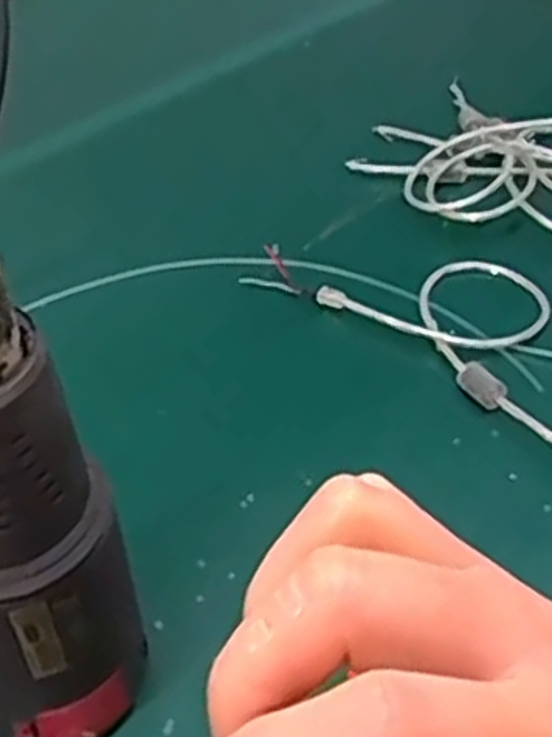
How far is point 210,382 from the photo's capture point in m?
0.644

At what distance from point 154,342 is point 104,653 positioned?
0.302 m

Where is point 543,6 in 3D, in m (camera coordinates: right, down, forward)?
(0.256, -0.346, 0.909)

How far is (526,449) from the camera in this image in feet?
1.625

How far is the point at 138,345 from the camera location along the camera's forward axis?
653 millimetres

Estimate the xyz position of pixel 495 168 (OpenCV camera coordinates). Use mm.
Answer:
(151, -138, 666)

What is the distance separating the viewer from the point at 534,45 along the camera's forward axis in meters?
0.905

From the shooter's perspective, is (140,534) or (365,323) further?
(140,534)

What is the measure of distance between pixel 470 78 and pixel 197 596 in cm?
69.8

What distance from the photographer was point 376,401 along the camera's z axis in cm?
59.2

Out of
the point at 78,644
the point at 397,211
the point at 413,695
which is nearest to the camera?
the point at 413,695

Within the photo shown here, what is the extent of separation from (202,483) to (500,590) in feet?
1.591

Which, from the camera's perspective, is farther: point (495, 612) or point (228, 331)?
point (228, 331)

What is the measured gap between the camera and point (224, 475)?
25.81 inches

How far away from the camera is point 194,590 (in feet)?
1.481

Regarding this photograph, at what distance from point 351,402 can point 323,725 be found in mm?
443

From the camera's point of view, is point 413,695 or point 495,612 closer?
point 413,695

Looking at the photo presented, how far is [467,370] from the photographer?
1.748ft

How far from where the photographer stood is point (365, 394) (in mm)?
594

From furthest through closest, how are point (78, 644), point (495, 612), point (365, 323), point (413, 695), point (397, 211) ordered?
point (397, 211)
point (365, 323)
point (78, 644)
point (495, 612)
point (413, 695)

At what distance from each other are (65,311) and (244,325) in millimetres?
128

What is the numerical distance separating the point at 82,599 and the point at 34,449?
0.069 m

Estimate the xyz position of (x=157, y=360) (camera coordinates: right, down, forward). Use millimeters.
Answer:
(-77, -6, 652)
